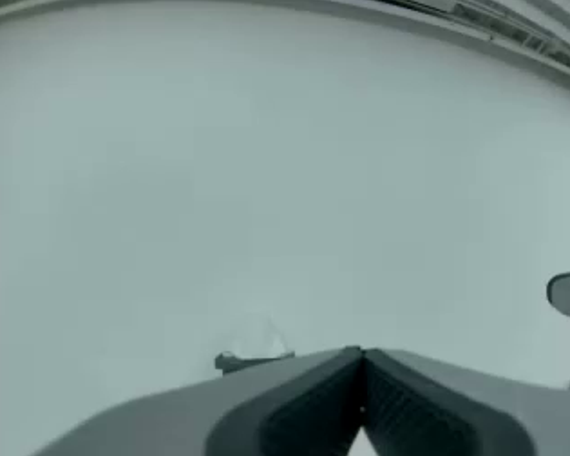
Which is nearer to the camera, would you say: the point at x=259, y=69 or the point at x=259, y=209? The point at x=259, y=209
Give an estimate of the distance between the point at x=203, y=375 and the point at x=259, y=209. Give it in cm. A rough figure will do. 45 centimetres
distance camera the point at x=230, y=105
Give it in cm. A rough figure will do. 87 centimetres
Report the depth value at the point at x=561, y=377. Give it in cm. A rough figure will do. 61 centimetres
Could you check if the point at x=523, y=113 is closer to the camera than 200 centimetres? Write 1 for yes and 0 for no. 1
